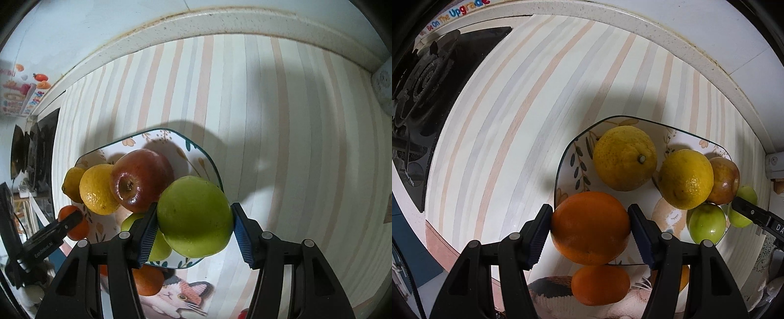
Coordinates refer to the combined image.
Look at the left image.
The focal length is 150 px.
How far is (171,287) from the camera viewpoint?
180 millimetres

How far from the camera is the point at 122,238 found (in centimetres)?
7.2

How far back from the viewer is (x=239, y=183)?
0.154m

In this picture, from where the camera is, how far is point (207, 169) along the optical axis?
0.140m

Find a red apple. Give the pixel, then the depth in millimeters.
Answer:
[140,180], 121 millimeters

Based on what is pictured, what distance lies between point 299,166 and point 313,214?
0.193 ft

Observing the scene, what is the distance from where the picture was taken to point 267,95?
0.144 m

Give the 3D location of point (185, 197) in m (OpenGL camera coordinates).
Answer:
(-0.006, -0.019, -0.097)

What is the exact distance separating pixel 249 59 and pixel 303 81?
0.244 feet

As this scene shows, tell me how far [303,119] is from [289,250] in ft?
0.455

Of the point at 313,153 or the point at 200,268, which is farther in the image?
the point at 200,268

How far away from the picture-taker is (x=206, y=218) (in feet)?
0.302

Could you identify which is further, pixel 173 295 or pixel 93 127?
pixel 93 127

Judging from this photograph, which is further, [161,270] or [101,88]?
[101,88]

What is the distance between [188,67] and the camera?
17.3cm

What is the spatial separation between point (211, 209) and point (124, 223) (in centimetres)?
9.7

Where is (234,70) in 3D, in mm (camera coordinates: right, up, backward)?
(49, 119, -154)

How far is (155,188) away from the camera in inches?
5.04
